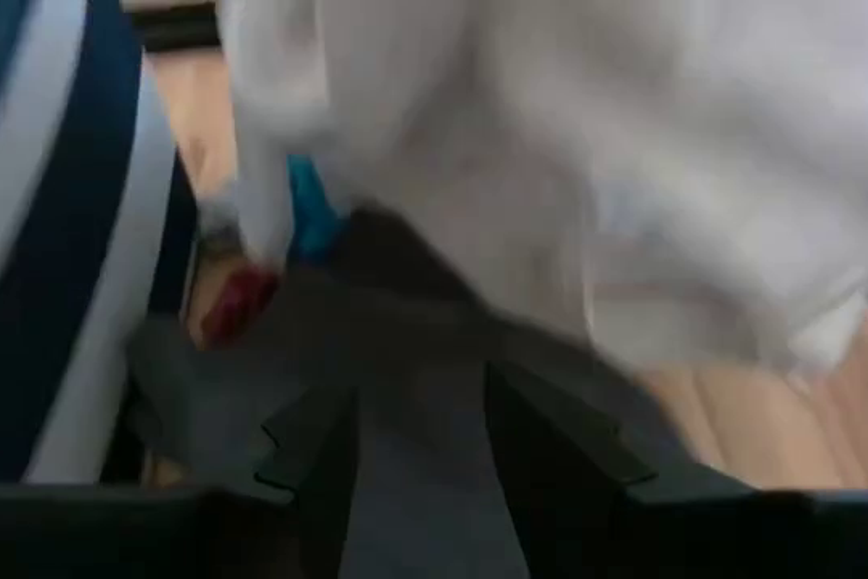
1. What left/right and up/down correction puts the white garment seen at (624, 150) dead ahead of the jaws?
A: left: 2.2 inches / down: 1.7 inches B: left: 2.2 inches / up: 1.7 inches C: right: 2.2 inches / up: 1.7 inches D: right: 2.2 inches / down: 1.7 inches
C
2. How far in front of the end effector tip, along its axis, is the white garment seen at (624, 150)?
A: 0.4 inches B: 1.9 inches C: 0.9 inches
B
